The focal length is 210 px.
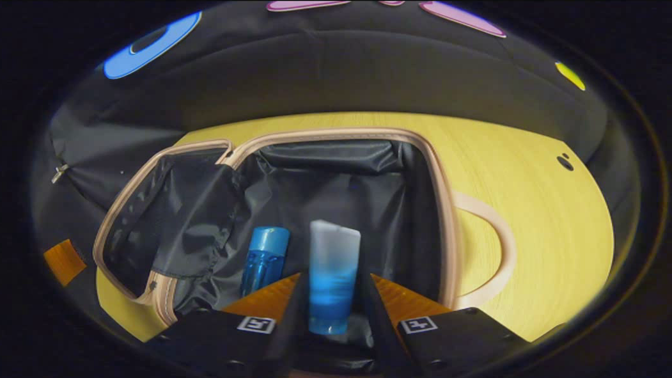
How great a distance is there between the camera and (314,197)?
23.3 cm

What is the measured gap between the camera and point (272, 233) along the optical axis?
18.5 cm

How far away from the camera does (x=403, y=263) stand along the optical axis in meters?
0.162

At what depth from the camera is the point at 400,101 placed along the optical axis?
33.5cm

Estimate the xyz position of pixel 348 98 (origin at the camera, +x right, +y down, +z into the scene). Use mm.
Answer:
(23, -189, 338)

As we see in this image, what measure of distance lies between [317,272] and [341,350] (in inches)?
3.27

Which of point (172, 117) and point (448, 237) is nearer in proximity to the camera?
point (448, 237)

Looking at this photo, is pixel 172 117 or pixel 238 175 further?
pixel 172 117

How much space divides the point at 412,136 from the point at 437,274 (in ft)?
0.504

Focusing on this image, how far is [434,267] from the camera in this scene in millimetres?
120

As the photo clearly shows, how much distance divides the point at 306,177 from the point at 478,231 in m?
0.223

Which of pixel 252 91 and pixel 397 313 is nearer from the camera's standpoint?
pixel 397 313

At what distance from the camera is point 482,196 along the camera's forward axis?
0.709ft

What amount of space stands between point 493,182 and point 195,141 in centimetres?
58.6

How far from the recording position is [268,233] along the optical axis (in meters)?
0.184

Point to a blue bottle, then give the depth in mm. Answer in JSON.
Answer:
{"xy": [265, 258], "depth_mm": 171}

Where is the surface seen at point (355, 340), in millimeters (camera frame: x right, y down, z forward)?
(17, 139, 121)

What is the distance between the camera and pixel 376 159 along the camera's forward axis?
0.221 m
